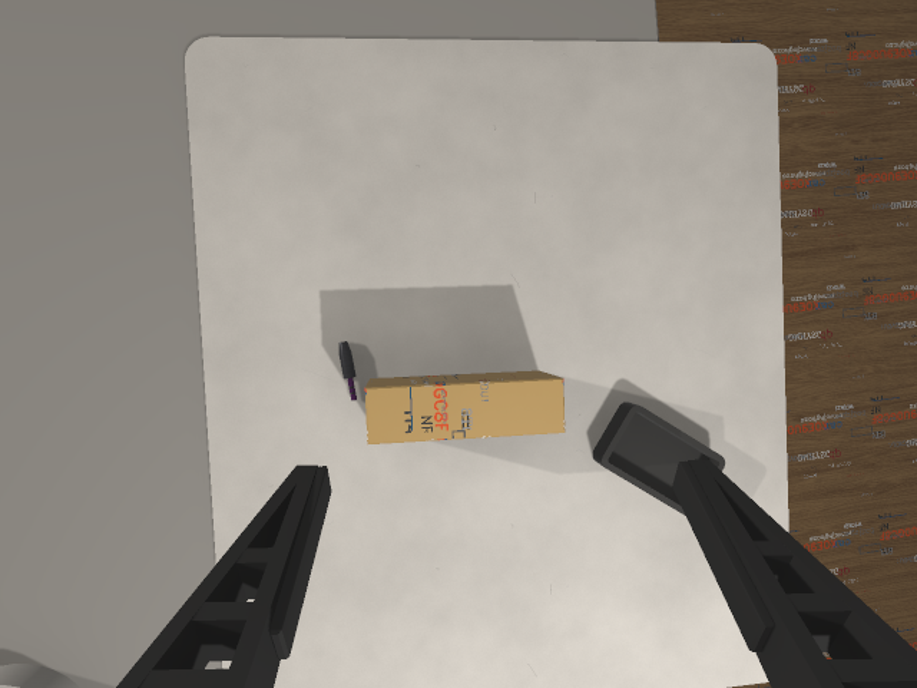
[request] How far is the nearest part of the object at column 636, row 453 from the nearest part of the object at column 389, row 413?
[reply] Approx. 4.1 cm.
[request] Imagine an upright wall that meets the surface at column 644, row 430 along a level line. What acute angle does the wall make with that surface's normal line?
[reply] Approx. 1 degree.
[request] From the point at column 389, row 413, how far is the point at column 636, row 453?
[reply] Approx. 16.8 cm.
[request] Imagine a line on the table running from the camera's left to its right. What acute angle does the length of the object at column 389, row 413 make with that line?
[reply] Approx. 2 degrees.
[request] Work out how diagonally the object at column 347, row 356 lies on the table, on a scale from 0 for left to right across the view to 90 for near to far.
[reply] Approx. 80 degrees.
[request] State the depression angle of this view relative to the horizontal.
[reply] Approx. 83 degrees.
